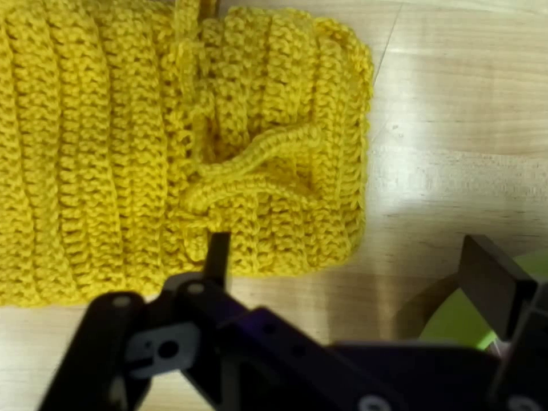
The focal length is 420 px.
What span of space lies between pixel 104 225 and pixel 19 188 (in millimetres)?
47

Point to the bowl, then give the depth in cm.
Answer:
(454, 322), 20.5 cm

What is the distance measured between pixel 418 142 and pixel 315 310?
4.69 inches

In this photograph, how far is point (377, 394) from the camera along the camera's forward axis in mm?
72

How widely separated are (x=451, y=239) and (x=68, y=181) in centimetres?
22.1

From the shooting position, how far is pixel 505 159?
25.1cm

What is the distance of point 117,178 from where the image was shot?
0.717 ft

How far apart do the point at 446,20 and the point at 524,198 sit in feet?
0.38

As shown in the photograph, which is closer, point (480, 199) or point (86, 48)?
point (86, 48)

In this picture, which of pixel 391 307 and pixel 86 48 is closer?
pixel 86 48

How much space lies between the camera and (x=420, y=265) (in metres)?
0.26

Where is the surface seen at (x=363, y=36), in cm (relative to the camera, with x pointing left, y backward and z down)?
(-5.0, -23.6, -9.5)

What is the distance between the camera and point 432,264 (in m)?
0.26

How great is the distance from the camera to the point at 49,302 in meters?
0.23

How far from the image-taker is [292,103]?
0.21 m

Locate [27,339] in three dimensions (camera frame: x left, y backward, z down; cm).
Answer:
(15.1, -25.6, 8.3)

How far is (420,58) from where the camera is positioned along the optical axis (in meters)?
0.24

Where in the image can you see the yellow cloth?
[133, 160]

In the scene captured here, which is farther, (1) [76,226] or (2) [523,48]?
(2) [523,48]
